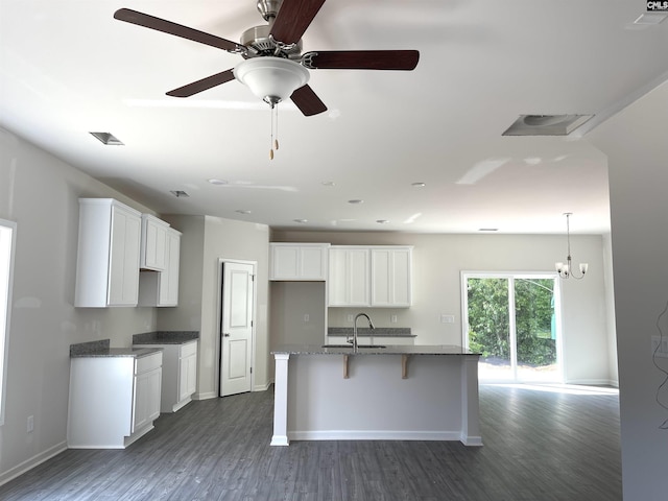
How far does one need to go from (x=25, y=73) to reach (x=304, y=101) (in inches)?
67.6

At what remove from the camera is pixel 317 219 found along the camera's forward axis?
780 centimetres

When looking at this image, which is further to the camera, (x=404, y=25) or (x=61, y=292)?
(x=61, y=292)

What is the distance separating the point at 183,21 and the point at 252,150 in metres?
1.89

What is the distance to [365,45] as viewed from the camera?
2600mm

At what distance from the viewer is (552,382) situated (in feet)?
29.0

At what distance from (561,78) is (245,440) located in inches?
171

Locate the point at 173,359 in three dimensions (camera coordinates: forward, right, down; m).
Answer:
(6.49, -2.11, 1.44)

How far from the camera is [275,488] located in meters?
3.81

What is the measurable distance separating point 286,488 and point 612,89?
11.9 ft

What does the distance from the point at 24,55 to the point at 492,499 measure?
4.18 metres

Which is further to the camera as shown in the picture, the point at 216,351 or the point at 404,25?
the point at 216,351

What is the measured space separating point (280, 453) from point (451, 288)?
513 cm

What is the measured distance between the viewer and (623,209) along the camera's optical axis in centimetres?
335

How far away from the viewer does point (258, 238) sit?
27.0ft

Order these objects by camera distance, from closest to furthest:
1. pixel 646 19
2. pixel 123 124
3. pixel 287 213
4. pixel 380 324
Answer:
1. pixel 646 19
2. pixel 123 124
3. pixel 287 213
4. pixel 380 324

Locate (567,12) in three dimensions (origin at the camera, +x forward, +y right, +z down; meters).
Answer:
(2.29, 1.08, -1.11)

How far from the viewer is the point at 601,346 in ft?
29.1

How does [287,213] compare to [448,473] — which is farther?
[287,213]

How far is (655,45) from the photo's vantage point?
256 centimetres

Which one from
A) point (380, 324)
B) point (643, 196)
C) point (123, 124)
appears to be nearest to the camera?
point (643, 196)

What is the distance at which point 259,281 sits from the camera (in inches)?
321

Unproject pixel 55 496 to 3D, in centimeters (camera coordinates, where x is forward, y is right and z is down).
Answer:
(362, -204, 181)
